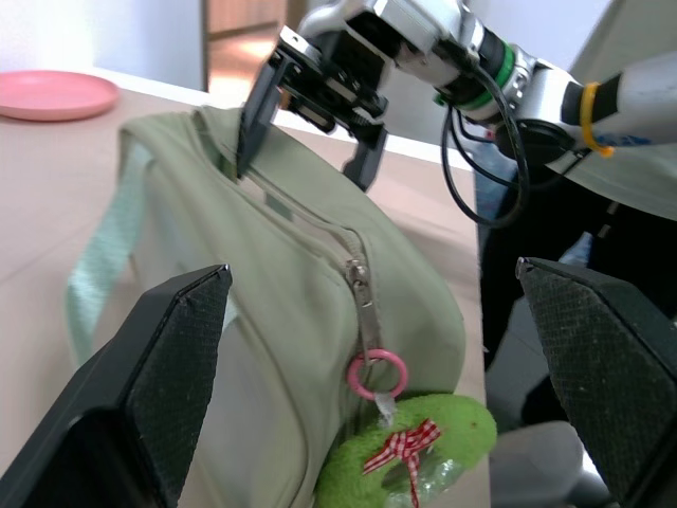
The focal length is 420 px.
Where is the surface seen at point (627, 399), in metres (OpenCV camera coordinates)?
(0.045, 0.023, 0.065)

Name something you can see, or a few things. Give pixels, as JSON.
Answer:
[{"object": "pink ring", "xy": [378, 372]}]

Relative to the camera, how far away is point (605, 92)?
329mm

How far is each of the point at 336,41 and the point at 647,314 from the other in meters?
0.236

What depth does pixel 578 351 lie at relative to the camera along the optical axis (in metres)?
0.077

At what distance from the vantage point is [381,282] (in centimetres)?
16.0

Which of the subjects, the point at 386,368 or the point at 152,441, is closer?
the point at 152,441

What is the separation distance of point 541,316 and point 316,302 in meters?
0.083

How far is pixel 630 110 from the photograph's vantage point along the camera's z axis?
1.040ft

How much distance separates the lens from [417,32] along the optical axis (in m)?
0.248

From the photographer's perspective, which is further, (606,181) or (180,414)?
(606,181)

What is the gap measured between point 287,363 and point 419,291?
0.058 m

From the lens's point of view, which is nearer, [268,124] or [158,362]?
[158,362]

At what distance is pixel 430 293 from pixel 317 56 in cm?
17.2

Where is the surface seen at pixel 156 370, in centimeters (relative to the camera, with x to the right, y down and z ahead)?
(-2.8, 1.8, 6.4)

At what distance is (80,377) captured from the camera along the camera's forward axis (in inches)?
2.39

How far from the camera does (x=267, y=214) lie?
18.2 cm

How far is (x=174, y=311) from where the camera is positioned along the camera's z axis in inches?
2.84
